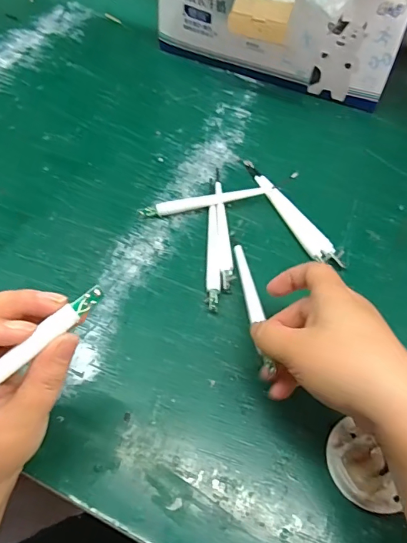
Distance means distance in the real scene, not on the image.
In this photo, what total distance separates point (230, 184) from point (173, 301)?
0.147 metres

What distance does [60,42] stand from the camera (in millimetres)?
576

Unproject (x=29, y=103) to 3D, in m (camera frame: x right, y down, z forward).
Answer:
(-0.204, -0.196, 0.505)

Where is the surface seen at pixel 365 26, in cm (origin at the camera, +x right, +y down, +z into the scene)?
(16.8, -25.4, 44.7)

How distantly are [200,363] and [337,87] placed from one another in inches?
14.88

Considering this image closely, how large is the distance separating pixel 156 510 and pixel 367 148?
41.5 cm

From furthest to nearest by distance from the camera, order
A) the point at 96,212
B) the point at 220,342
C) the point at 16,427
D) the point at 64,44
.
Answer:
the point at 64,44, the point at 96,212, the point at 220,342, the point at 16,427

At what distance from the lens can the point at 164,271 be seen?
1.246 ft

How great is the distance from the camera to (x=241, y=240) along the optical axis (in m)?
0.403

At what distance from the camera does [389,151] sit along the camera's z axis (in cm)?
48.1

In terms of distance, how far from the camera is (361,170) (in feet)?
1.517

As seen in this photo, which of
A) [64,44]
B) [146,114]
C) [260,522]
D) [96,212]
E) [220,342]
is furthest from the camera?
[64,44]

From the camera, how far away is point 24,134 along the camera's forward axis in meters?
0.476

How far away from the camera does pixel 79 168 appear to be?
0.446m

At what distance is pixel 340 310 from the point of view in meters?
0.253

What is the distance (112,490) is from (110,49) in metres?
0.533

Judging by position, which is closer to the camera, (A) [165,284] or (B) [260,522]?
(B) [260,522]

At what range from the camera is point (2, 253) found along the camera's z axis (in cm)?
38.4

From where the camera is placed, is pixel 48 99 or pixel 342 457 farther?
pixel 48 99

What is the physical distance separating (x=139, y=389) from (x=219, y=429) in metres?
0.066

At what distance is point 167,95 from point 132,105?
0.046 metres

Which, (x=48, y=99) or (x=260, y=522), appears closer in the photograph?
(x=260, y=522)

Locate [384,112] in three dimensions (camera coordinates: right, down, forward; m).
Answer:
(0.222, -0.195, 0.529)
